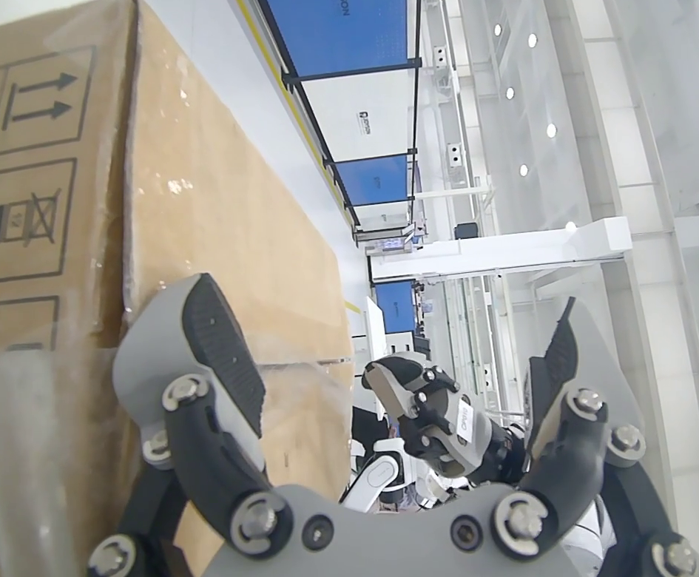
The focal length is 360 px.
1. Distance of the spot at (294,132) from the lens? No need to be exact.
3.15 metres
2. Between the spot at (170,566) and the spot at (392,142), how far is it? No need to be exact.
4.17 metres
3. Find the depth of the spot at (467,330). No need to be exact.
7.24 metres
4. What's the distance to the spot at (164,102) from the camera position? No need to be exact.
0.12 metres
